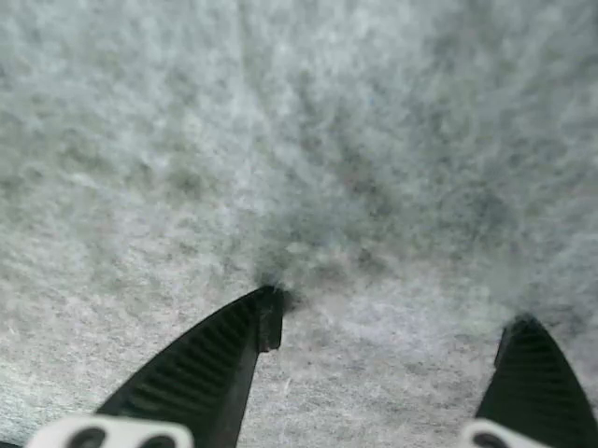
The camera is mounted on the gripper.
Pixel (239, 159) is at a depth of 8 centimeters.
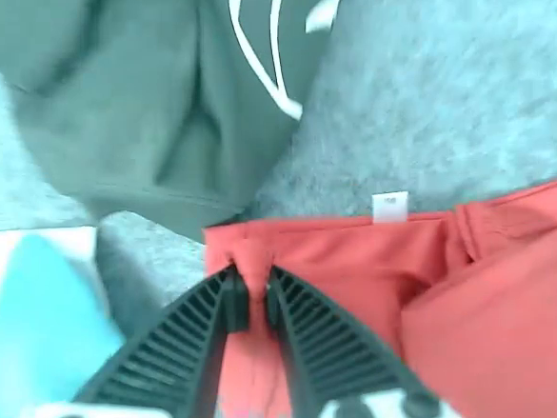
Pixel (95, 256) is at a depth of 21 centimeters.
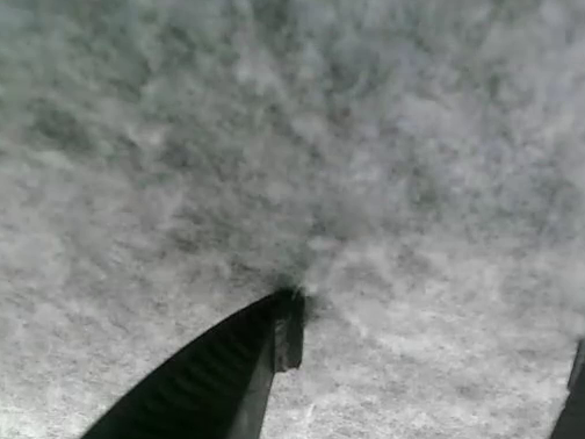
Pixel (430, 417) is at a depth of 14 centimeters.
